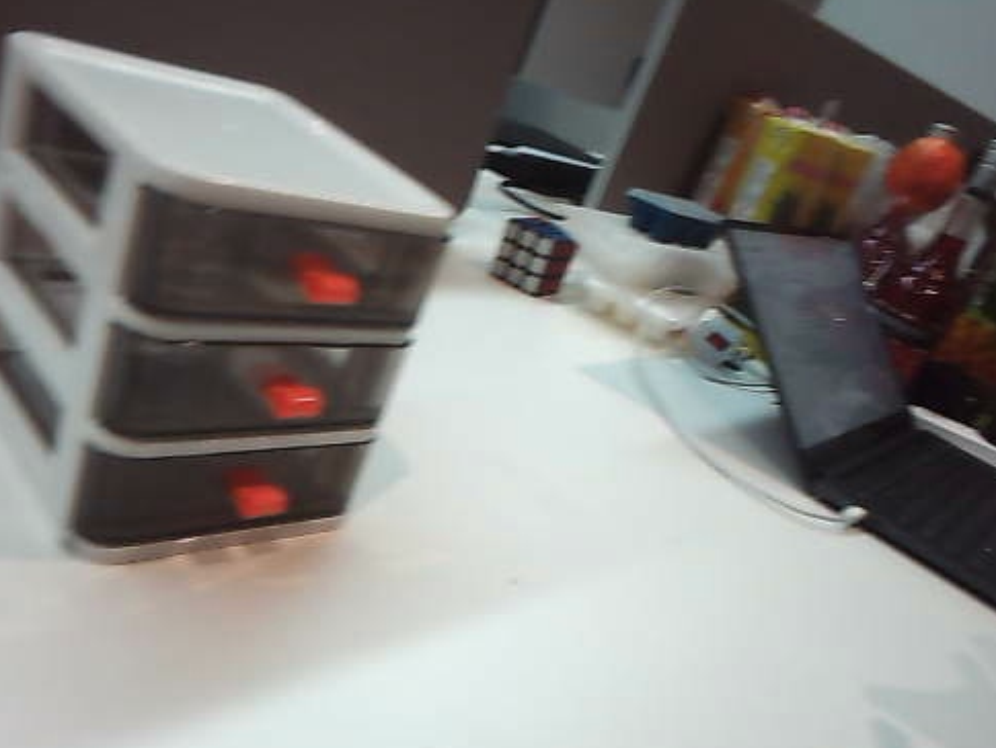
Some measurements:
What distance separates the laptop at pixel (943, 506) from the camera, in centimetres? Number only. 74
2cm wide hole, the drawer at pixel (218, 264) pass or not Nope
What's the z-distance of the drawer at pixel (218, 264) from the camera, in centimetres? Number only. 34
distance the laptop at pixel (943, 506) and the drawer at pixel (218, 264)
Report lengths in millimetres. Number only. 614
